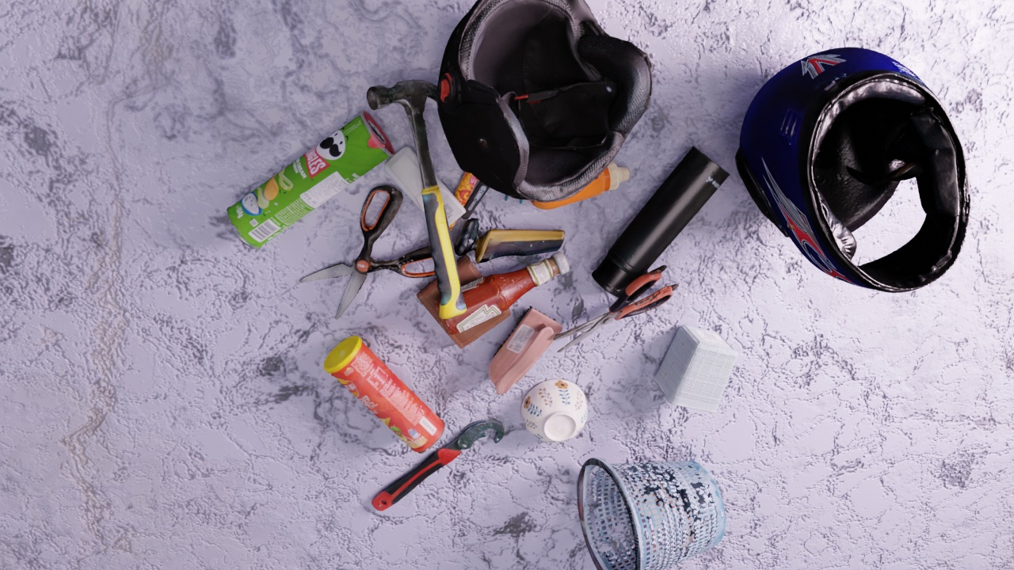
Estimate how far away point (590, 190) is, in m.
1.011
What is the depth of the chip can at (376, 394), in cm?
114.9
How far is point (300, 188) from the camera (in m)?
0.952
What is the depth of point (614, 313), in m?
1.115
